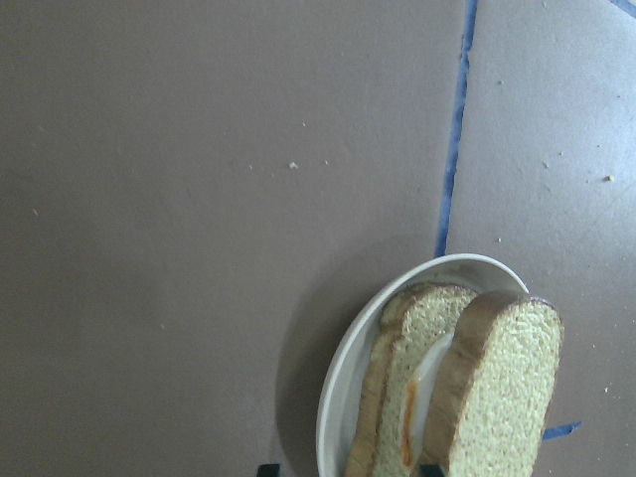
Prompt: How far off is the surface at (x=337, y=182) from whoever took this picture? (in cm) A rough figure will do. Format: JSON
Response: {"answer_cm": 28}

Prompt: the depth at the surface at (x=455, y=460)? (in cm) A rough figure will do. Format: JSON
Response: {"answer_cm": 25}

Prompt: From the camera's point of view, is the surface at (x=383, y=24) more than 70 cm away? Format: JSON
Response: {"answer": false}

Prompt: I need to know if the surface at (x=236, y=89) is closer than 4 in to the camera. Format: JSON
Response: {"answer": false}

